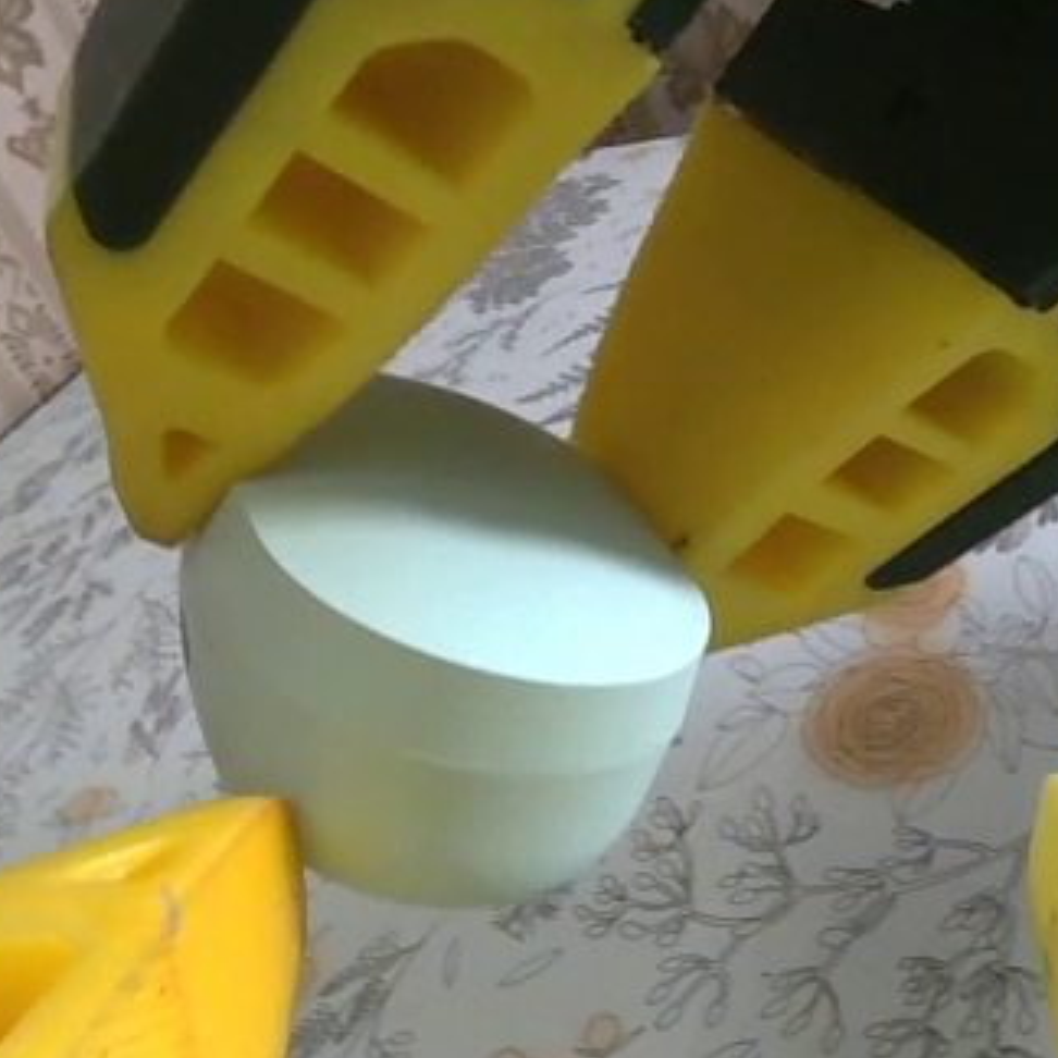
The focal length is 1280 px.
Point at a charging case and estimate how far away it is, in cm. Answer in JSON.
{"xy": [442, 677], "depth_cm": 8.9}
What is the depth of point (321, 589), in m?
0.091
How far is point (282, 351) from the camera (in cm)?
9.3
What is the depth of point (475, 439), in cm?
11.9
